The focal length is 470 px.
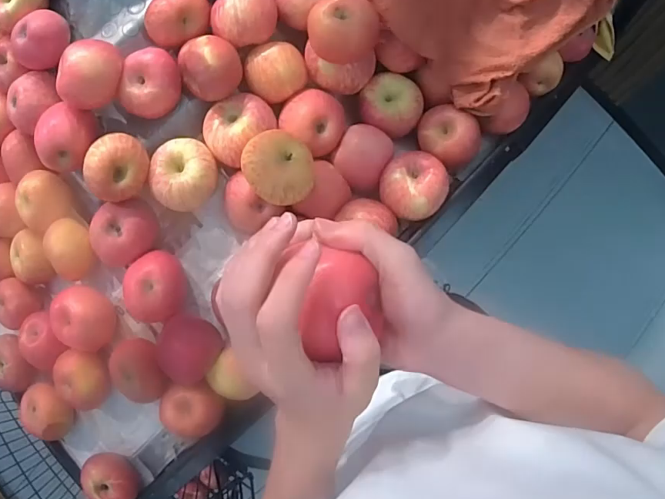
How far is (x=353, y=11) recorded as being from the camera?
43.9 centimetres

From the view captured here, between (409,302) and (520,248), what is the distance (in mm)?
1211

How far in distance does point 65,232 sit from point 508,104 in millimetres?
537

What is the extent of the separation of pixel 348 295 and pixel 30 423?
48.7cm

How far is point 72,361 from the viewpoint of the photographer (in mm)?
495

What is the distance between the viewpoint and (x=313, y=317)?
0.27 meters

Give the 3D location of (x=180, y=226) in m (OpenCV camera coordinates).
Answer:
(-0.184, -0.027, 0.553)

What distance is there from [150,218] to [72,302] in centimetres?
14.0

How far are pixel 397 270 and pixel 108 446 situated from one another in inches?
19.42

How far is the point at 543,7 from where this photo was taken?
461mm

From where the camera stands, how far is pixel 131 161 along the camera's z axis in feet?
1.52

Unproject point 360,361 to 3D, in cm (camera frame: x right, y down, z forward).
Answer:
(1.6, 6.4, 26.3)

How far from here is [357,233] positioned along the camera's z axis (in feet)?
0.93

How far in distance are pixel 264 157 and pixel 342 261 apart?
0.696ft

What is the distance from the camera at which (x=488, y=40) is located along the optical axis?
0.48 meters

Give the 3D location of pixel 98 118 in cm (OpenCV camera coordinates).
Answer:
(-28.8, -15.6, 51.2)

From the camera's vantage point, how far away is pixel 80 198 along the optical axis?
0.54 m

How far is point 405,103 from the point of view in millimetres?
533
